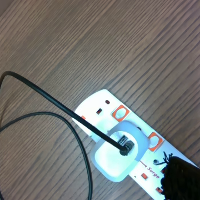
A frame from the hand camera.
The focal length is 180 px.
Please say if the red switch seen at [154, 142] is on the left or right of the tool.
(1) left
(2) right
(2)
